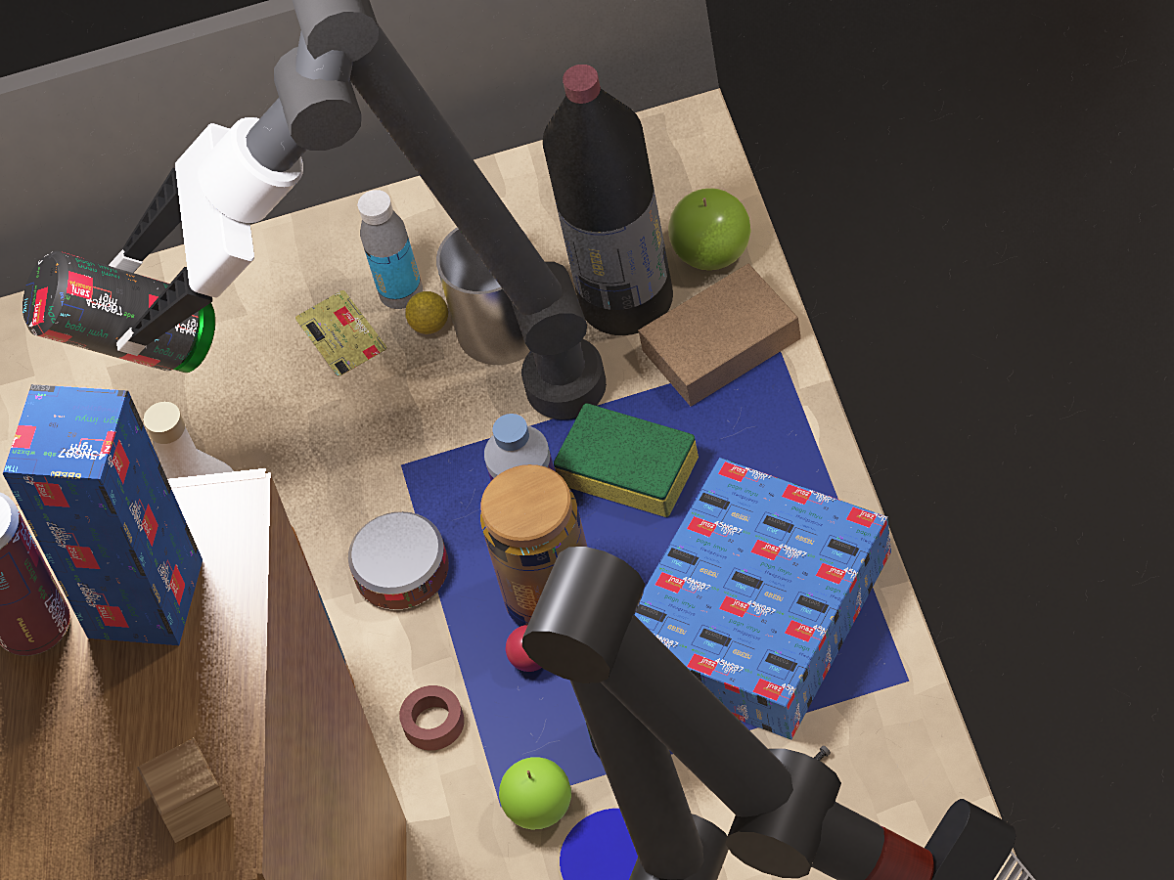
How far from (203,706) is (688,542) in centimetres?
68.0

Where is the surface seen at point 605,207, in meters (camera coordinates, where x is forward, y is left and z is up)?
(2.758, -0.016, 0.202)

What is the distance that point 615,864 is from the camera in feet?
8.541

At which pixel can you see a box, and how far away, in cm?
(719, 334), 285.5 cm

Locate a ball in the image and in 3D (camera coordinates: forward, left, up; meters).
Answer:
[427, 312], at (2.913, 0.147, 0.117)

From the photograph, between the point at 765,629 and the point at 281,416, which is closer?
the point at 765,629

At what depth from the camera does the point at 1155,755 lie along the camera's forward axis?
139.70 inches

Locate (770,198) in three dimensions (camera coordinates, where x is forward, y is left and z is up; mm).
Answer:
(4070, -236, 310)

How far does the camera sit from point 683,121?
9.996ft

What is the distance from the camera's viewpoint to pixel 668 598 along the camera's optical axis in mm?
2677

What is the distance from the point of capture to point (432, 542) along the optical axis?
2.769 meters

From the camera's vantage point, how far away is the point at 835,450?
110.60 inches

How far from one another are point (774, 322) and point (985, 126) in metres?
1.316

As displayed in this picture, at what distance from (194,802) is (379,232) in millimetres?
937

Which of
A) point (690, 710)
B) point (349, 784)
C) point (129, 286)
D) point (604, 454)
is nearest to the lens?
point (690, 710)

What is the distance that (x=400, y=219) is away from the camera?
2.896 meters

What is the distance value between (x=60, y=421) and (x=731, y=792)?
0.534 m

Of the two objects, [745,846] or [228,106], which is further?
[228,106]

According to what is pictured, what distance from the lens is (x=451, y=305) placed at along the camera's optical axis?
112.88 inches
